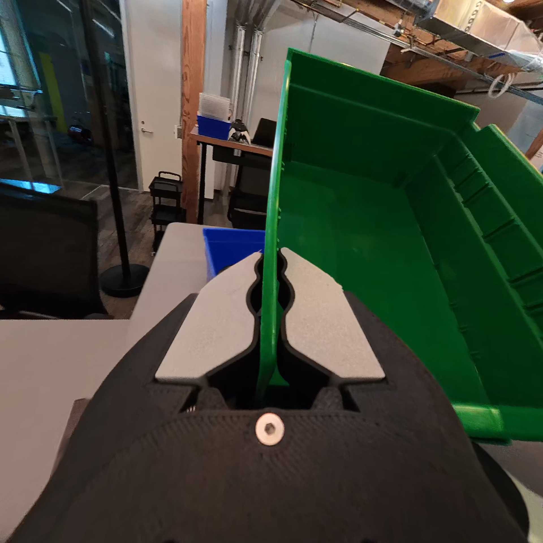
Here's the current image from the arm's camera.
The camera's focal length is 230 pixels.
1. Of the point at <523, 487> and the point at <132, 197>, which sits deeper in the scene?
point at <132, 197>
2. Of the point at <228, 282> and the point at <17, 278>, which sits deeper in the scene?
point at <17, 278>
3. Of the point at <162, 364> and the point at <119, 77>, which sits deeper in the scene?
point at <119, 77>
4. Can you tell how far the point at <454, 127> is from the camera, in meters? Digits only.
0.249
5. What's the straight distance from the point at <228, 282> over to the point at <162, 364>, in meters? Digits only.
0.042
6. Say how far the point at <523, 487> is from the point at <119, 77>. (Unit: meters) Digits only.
4.888
